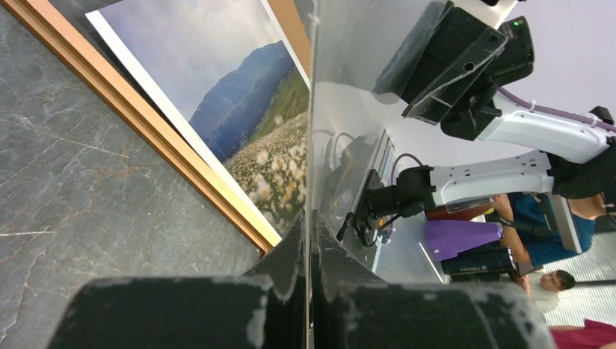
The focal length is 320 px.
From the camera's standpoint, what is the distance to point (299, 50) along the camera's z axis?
1.917 feet

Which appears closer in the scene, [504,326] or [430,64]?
[504,326]

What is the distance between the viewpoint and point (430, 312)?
0.031 metres

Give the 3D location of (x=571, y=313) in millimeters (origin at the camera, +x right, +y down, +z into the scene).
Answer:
(2743, 1447, 3264)

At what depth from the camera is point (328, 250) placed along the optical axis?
96 mm

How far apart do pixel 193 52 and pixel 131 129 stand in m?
0.125

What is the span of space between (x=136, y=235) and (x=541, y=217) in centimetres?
164.3

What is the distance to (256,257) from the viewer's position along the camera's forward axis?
41.2 centimetres

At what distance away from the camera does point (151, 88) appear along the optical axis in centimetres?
33.4

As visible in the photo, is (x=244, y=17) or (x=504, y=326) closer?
(x=504, y=326)

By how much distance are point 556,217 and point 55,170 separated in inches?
51.32

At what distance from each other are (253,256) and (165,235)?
0.121 metres

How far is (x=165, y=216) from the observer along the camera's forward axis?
12.86 inches

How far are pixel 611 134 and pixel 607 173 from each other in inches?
2.24

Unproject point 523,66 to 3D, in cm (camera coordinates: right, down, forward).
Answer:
(25.4, -12.7, 37.4)

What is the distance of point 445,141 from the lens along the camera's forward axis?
90.4 cm

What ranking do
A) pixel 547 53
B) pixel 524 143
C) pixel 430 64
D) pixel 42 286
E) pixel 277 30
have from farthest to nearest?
pixel 547 53 > pixel 277 30 > pixel 524 143 > pixel 430 64 > pixel 42 286

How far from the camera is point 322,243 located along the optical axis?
0.102 metres

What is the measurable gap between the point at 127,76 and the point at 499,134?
0.473 meters

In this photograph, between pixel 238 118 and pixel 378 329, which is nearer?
pixel 378 329

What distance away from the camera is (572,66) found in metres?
0.692

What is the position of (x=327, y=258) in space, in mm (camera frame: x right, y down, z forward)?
(5, 23, 90)

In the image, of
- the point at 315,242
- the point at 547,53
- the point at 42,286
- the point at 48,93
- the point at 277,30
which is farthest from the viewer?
the point at 547,53
